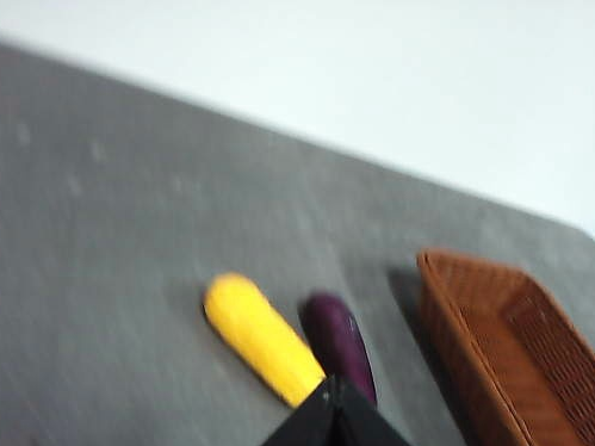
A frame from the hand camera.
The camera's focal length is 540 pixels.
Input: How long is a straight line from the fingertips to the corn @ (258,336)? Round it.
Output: 28 centimeters.
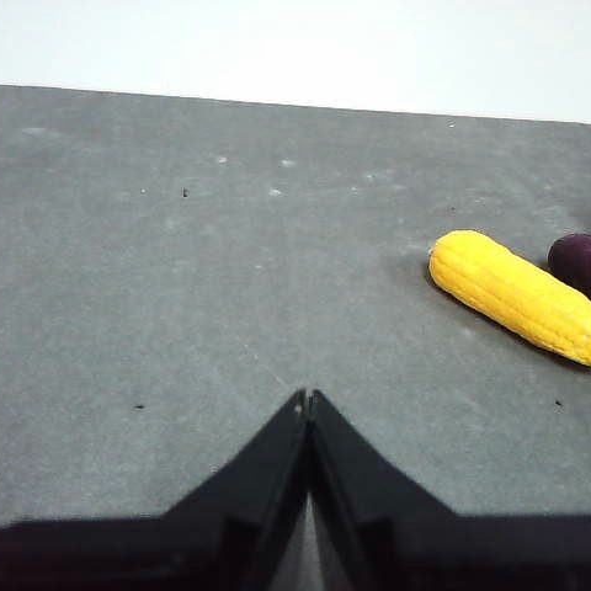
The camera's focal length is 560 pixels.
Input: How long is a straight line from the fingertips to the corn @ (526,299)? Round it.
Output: 24 centimeters.
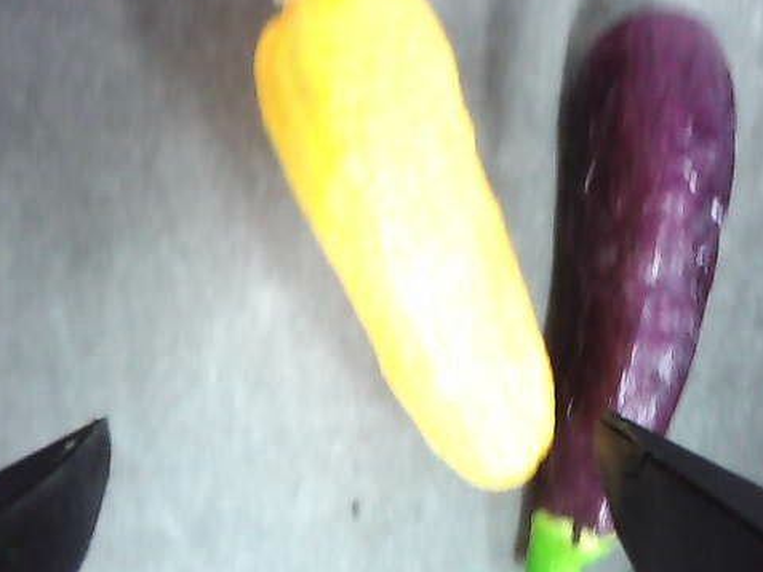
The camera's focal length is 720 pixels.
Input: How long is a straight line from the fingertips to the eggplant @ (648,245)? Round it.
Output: 10 centimeters.
